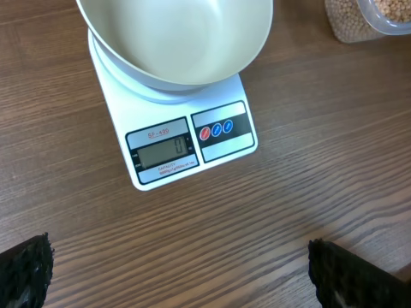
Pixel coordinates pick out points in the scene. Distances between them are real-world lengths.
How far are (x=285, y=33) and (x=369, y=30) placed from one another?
10.2 cm

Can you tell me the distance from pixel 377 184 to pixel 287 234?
0.163 meters

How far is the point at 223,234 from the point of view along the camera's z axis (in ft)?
1.046

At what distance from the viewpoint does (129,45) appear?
0.877ft

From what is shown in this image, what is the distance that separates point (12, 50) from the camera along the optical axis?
0.264 m

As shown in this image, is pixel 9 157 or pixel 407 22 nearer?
pixel 9 157

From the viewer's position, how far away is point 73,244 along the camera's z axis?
10.41 inches

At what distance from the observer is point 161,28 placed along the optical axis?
0.927 ft

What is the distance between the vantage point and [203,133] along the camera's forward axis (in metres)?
0.304

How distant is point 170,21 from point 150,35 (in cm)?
2.7

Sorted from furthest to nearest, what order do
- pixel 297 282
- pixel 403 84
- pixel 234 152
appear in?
pixel 403 84, pixel 297 282, pixel 234 152

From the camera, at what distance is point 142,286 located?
0.283 meters

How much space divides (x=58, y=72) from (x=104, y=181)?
0.123 m

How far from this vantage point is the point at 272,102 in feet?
1.184

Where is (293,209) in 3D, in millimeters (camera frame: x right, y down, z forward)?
(109, 70, 354)

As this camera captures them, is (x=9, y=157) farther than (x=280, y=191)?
No

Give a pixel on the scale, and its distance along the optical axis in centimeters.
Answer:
(191, 146), 29.9 centimeters

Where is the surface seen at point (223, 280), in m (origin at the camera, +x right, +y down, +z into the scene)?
(0.020, 0.143, 0.314)
